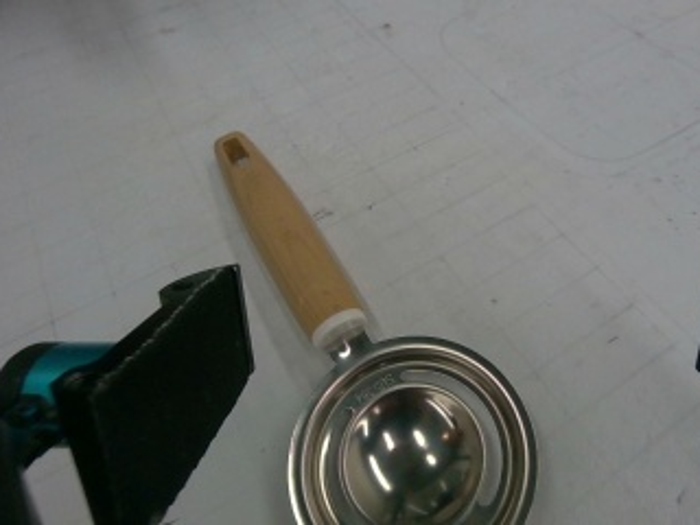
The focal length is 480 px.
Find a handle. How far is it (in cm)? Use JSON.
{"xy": [298, 257], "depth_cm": 17.1}
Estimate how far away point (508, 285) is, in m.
0.185
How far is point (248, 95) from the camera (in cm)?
25.5
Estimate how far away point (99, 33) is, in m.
0.293
